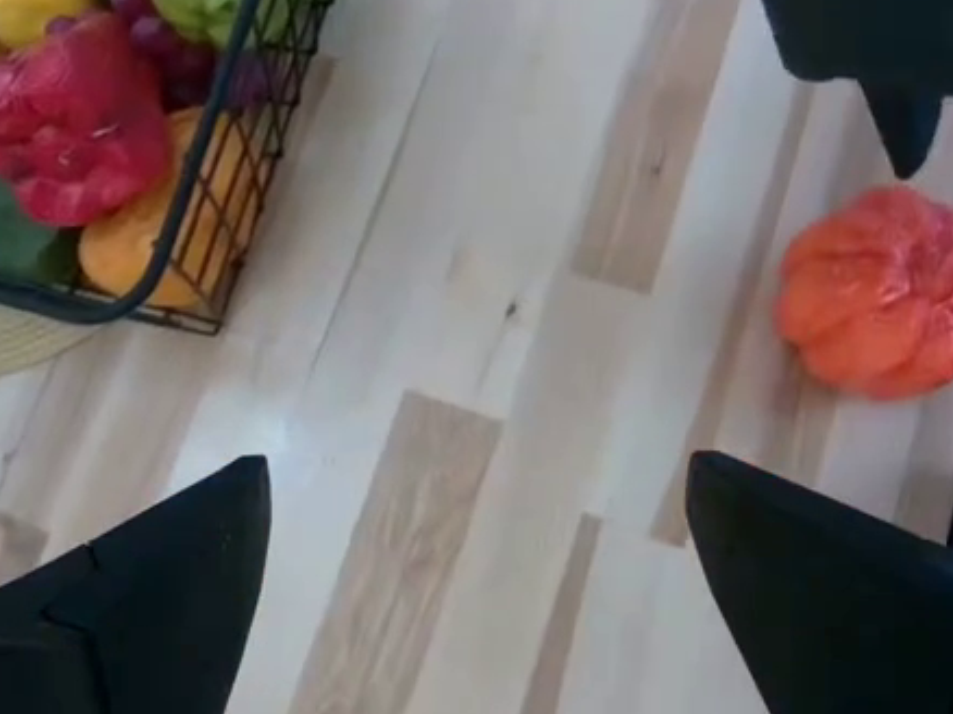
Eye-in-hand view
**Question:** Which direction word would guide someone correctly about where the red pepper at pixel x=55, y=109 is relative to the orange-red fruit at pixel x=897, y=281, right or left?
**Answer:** left

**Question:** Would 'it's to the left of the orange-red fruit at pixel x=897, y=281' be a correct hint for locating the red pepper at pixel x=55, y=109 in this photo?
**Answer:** yes

